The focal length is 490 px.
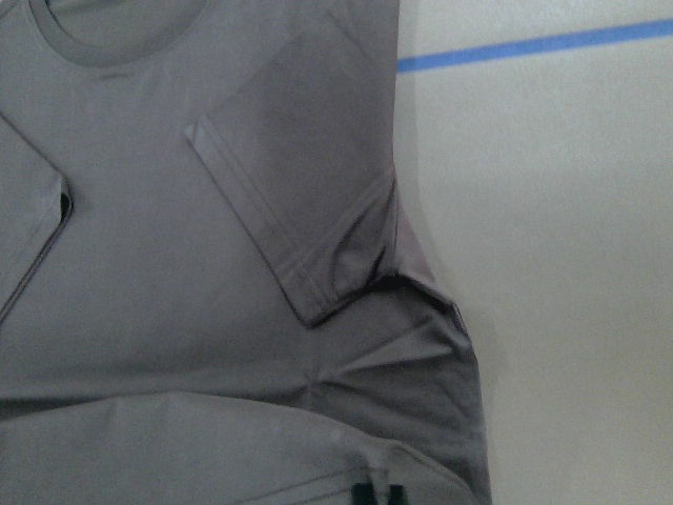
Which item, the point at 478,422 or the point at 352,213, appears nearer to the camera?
the point at 478,422

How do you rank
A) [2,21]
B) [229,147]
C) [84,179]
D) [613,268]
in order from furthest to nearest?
[2,21] → [84,179] → [229,147] → [613,268]

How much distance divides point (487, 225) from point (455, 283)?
0.041 metres

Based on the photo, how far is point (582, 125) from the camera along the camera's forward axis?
29.1cm

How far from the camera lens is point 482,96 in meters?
0.309

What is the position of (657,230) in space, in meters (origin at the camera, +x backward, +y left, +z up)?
(-0.275, -0.182, 0.011)

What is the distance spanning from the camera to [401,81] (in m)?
0.324

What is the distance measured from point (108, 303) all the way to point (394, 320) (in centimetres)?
21.4

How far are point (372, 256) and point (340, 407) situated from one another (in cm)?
9.8

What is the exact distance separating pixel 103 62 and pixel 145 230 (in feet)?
0.480

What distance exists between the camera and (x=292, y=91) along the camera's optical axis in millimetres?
340

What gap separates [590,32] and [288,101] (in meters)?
0.196

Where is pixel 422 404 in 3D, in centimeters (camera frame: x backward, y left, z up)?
(-29.8, -5.2, -9.4)

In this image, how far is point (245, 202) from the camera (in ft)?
1.117

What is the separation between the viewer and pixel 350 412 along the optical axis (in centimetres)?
30.6

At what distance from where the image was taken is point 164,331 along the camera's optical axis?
1.137 feet

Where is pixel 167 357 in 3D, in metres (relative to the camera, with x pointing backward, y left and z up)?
(-0.343, 0.120, -0.075)

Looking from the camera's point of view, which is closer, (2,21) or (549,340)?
(549,340)

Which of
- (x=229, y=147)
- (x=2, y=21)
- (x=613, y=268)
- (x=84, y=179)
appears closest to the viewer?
(x=613, y=268)

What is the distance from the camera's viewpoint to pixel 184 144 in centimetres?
35.9

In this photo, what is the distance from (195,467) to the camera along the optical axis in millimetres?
317

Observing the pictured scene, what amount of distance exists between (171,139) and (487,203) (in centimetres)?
23.1

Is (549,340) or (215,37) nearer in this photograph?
(549,340)
